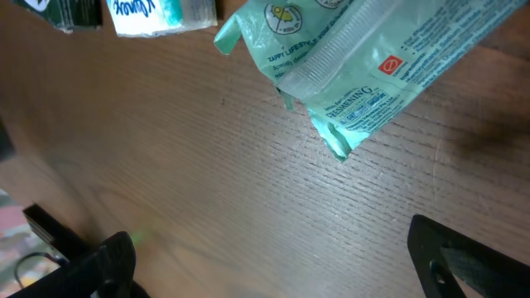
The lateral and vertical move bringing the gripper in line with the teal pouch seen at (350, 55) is 2 cm right and 6 cm up.
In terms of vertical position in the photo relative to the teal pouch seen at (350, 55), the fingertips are further down.
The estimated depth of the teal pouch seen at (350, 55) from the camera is 7 cm.
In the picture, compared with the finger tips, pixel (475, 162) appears higher.
